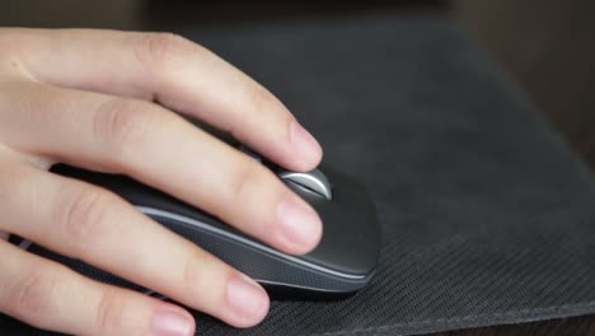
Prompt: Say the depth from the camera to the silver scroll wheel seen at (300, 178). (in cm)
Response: The silver scroll wheel seen at (300, 178) sits about 30.4 centimetres away.

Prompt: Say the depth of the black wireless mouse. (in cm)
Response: The black wireless mouse sits about 29.1 centimetres away.

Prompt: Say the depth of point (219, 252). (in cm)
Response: Point (219, 252) sits about 29.2 centimetres away.

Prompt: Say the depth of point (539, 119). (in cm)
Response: Point (539, 119) sits about 39.9 centimetres away.

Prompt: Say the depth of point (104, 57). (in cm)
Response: Point (104, 57) sits about 30.3 centimetres away.

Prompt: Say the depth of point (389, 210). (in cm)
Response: Point (389, 210) sits about 34.8 centimetres away.

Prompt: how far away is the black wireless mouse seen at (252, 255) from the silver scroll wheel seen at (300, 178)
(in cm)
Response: About 2.5 centimetres apart.

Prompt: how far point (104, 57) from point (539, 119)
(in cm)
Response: Roughly 15.6 centimetres in a straight line.

